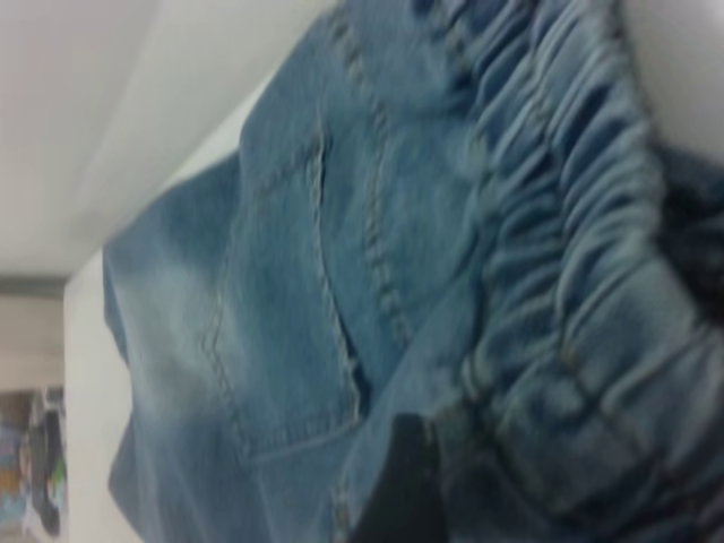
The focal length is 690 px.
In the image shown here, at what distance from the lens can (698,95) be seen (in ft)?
0.45

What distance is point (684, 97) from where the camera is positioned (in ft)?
0.46

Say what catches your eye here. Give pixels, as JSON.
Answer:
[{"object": "ruffled elastic", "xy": [566, 225]}]
